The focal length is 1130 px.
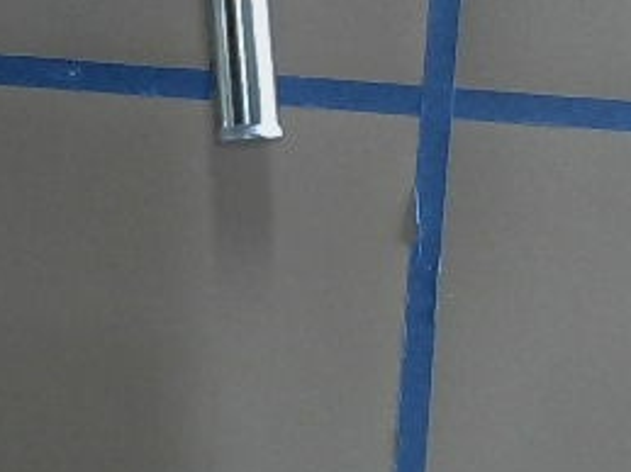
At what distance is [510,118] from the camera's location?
0.363 m

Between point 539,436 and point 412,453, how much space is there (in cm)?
4.0

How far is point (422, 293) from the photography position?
366 millimetres

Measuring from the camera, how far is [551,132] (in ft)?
1.194

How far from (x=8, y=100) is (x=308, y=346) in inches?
4.92

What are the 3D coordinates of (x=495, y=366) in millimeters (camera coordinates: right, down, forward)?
(57, 41, 368)

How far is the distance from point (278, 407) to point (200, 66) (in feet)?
0.367

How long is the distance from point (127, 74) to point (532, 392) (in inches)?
6.48

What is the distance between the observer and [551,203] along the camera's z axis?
0.365 meters

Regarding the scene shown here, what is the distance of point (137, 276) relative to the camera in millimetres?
363

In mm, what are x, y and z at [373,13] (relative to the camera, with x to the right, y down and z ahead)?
(19, -72, 359)

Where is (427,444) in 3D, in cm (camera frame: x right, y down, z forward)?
(3.5, 6.5, 36.9)

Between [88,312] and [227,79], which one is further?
[88,312]

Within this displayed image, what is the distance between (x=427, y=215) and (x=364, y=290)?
1.24 inches

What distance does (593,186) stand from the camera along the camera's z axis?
36.5 cm

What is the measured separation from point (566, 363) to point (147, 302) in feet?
0.442

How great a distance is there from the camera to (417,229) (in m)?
0.365

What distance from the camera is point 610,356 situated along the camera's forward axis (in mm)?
369

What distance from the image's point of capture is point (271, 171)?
1.188ft

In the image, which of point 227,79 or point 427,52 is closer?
point 227,79
